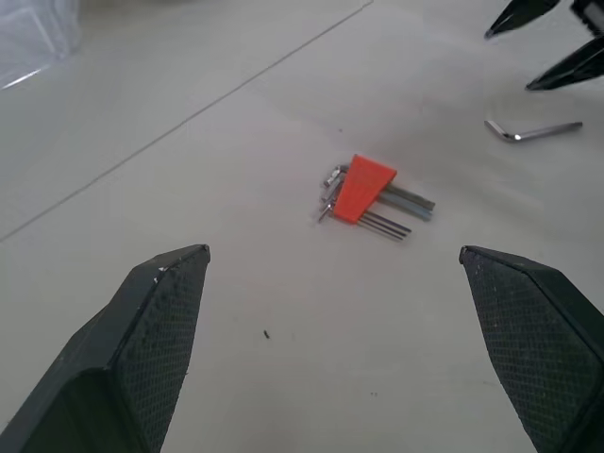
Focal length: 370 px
- From where the camera sits, does the loose hex key lie nearer than the spot at <59, 206>? Write "absent" for anything that's not in the picture.
- nope
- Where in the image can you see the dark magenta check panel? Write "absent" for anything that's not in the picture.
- absent
